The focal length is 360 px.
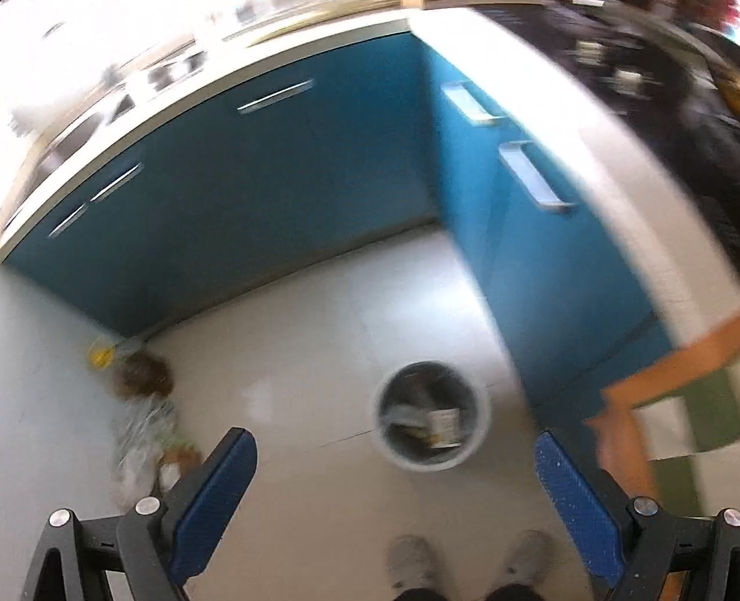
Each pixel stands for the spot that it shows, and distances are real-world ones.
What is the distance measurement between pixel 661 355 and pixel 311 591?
3.481ft

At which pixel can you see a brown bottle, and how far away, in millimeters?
(144, 371), 1030 millimeters

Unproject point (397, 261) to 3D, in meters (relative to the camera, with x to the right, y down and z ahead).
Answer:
(0.094, -0.134, 1.210)

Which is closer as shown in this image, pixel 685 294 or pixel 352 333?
pixel 685 294

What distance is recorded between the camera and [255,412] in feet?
3.495

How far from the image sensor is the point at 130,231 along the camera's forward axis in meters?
0.790

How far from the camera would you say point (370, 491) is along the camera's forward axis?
2.944 ft

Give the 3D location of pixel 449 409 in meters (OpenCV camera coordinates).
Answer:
(0.195, 0.267, 0.829)

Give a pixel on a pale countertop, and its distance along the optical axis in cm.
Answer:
(297, 42), 56.9 cm

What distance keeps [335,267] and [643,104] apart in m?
1.054

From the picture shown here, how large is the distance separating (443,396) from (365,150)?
2.154ft

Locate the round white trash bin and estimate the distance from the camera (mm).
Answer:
(434, 420), 841 mm

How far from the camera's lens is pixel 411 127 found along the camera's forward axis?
821mm

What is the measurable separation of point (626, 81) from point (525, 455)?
920mm

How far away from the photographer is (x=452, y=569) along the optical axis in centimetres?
75.2

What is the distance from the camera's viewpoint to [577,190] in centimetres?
34.6

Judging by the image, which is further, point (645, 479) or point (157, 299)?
point (157, 299)

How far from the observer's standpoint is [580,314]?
443mm

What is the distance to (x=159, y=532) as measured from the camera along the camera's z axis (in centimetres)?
6.0

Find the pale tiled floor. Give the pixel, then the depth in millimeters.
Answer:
(304, 352), 1128 millimeters

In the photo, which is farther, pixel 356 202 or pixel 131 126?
pixel 356 202
